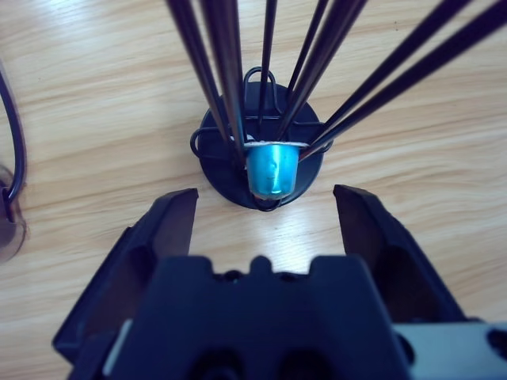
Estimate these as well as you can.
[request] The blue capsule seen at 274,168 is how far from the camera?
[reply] 107 mm
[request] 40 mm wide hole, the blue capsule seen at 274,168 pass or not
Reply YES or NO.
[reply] YES
